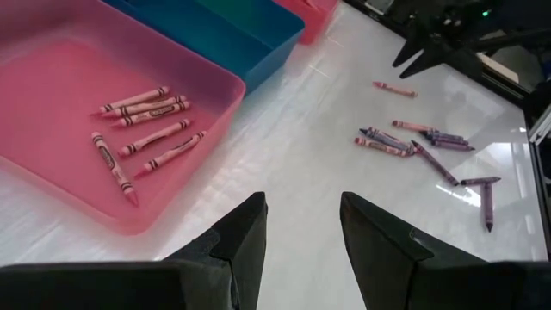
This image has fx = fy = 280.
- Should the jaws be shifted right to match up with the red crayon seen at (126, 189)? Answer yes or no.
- no
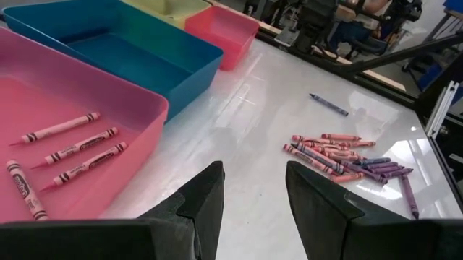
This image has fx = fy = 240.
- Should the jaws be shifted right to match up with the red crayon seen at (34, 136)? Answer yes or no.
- no
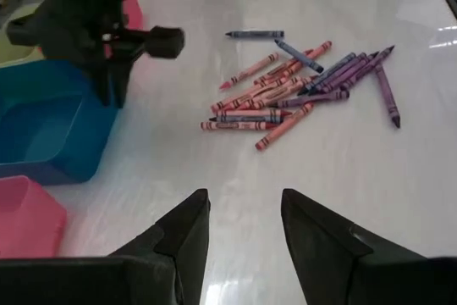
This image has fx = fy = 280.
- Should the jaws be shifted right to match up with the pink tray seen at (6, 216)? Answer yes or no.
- no
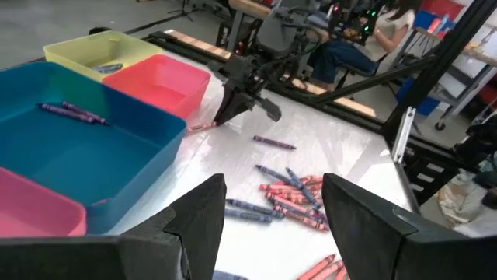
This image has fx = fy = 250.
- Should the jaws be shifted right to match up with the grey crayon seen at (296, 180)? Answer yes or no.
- yes
